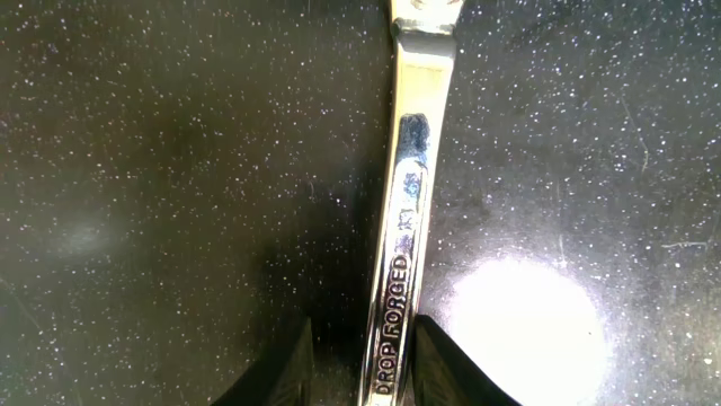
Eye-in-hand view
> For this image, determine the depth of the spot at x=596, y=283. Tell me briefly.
Looks like 9.9 centimeters.
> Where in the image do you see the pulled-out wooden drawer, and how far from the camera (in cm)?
There isn't a pulled-out wooden drawer in this view.
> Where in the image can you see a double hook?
I can't find the double hook in this picture.
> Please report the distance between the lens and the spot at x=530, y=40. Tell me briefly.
9.9 centimeters or so.
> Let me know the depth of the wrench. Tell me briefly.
About 9.3 centimeters.
